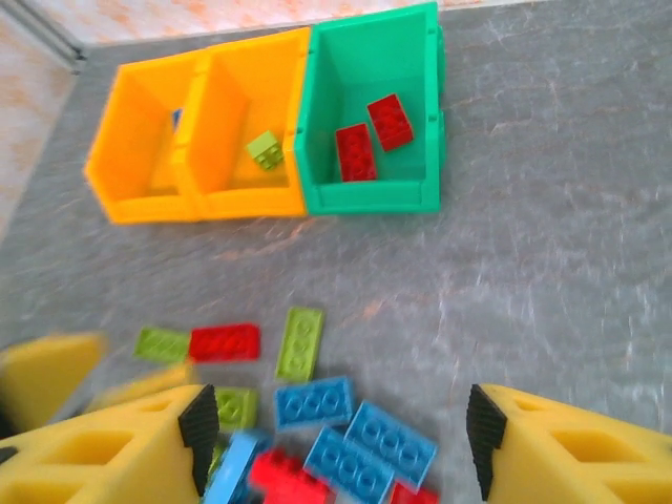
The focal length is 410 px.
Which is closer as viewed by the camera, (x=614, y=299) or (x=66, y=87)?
(x=614, y=299)

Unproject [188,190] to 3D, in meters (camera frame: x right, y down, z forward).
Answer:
(-0.151, -0.058, 0.408)

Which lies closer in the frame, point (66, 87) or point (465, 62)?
point (465, 62)

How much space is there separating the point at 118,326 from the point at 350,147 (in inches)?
12.51

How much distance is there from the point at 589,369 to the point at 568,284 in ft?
0.213

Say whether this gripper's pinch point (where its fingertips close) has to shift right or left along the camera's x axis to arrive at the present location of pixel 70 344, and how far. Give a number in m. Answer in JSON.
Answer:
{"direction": "left", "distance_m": 0.171}

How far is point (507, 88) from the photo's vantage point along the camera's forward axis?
1.304ft

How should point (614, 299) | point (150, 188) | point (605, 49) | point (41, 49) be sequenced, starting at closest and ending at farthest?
point (614, 299) → point (605, 49) → point (150, 188) → point (41, 49)

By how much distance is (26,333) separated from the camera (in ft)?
1.606

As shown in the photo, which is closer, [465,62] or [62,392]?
[62,392]

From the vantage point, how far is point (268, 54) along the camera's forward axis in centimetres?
42.4

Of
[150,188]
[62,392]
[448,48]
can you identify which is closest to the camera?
[62,392]

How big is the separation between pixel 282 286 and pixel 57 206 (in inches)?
14.61

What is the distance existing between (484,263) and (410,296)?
0.228 ft

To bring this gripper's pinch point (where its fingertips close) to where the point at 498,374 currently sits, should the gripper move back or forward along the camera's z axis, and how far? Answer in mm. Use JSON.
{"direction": "forward", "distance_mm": 224}

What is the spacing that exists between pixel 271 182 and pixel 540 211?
267 mm

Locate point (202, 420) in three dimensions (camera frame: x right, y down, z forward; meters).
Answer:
(-0.028, 0.035, 0.084)

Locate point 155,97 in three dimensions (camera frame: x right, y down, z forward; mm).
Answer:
(-228, -188, 505)

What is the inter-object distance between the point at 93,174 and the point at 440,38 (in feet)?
1.222

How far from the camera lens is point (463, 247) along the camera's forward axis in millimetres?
359

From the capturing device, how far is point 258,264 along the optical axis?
1.374 ft

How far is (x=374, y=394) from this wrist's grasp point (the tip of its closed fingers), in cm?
26.4

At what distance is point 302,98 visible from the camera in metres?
0.369

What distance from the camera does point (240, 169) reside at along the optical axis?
0.464 m

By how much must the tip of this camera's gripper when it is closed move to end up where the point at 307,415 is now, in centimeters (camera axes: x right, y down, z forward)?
(-2.7, 10.0, 23.9)

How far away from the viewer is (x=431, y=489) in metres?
0.305

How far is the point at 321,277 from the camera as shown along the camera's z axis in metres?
0.392
